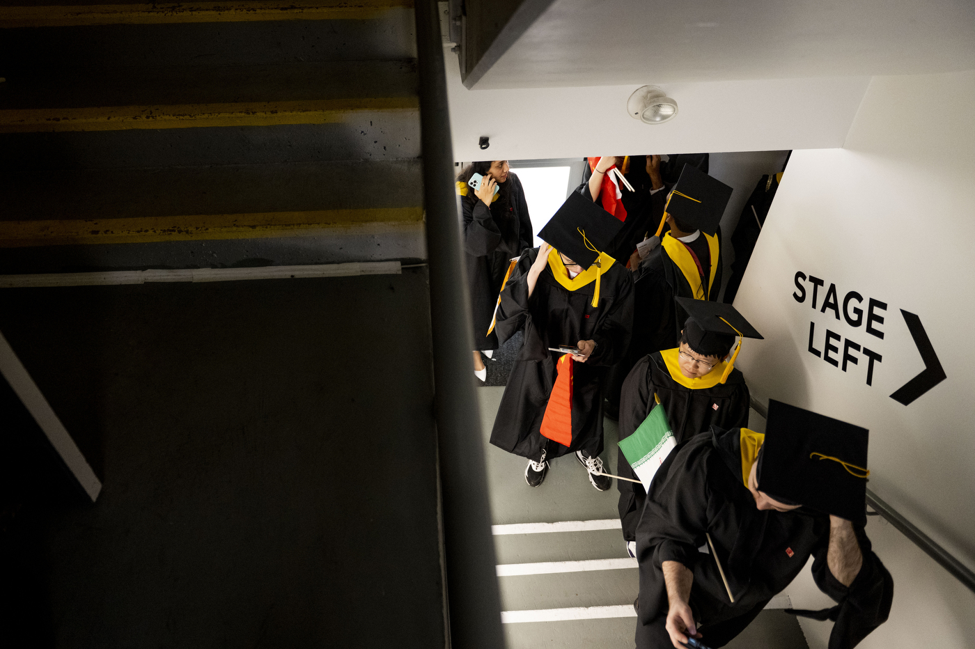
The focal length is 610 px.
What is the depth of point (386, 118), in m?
1.369
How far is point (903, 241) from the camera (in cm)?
155.2
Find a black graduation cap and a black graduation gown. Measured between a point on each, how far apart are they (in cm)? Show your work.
Black graduation cap: pixel (815, 462), depth ≈ 146.9 cm
Black graduation gown: pixel (739, 551), depth ≈ 162.5 cm
Difference in the image plane ≈ 29.8 cm
Depth difference = 162.5 − 146.9 = 15.6 cm
Straight-line distance = √(difference in the image plane² + depth difference²) = √(29.8² + 15.6²) = 33.6 cm
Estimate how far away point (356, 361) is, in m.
1.285
